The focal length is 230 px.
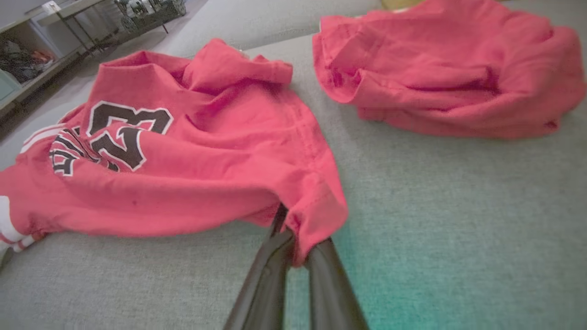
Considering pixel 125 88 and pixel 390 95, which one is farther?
pixel 125 88

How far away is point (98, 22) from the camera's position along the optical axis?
2.239 metres

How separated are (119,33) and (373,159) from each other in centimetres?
311.1

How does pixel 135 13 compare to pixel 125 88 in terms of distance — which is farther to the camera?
pixel 135 13

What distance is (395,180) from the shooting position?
141 millimetres

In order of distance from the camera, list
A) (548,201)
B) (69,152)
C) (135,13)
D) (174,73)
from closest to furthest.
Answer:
(548,201) → (69,152) → (174,73) → (135,13)

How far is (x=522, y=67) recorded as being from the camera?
11.5cm

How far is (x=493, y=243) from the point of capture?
0.363ft

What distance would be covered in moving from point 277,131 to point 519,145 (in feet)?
0.498

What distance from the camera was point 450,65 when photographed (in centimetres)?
13.1

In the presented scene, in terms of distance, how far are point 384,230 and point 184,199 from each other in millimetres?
115

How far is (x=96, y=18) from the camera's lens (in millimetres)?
2222

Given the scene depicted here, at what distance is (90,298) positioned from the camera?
14.6 centimetres

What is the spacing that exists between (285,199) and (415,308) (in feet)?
0.259

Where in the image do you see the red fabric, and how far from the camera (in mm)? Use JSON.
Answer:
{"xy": [183, 160], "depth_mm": 152}

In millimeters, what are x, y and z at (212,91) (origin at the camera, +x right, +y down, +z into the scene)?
(-68, -62, 193)

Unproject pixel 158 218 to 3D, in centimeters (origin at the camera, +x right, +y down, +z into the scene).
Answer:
(-8.4, 3.4, 14.2)

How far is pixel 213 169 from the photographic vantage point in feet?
0.482
